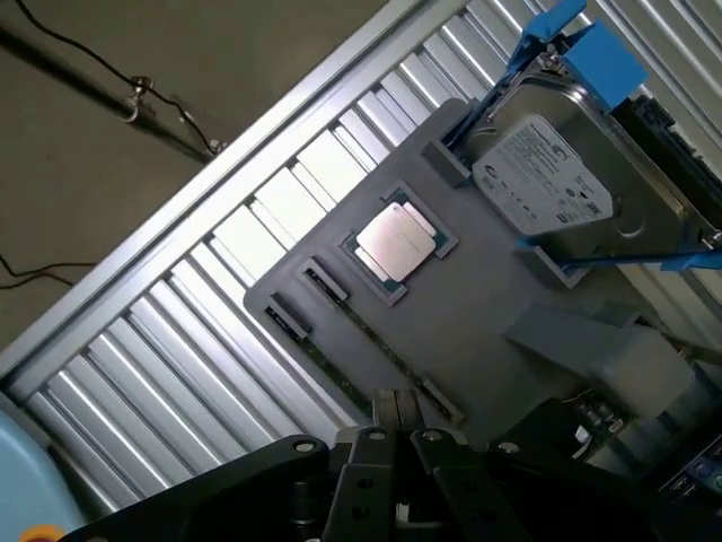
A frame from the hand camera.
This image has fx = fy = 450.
**Question:** Please estimate how far the ram @ x=378, y=340 lies from the CPU @ x=395, y=241. I need it in inches.
**Answer:** 2.7 inches

**Question:** If you measured from the camera, would the point at x=235, y=38 or the CPU @ x=395, y=241 be closer?
**Answer:** The CPU @ x=395, y=241

**Question:** The point at x=552, y=40 and the point at x=558, y=405: which is further from the camera?
**Answer:** The point at x=558, y=405

**Question:** Depth reading at the drive @ x=553, y=180 in inches?
**Answer:** 8.4 inches

**Question:** Which of the ram @ x=378, y=340 and the point at x=519, y=194 is the camera farther from?
**Answer:** The ram @ x=378, y=340

**Question:** From where the camera sits, does the point at x=155, y=66 lie nearer than the point at x=508, y=399? Yes or no?
**Answer:** No

**Question:** What depth does the camera see the point at x=640, y=395 at in inches?
**Answer:** 6.8 inches

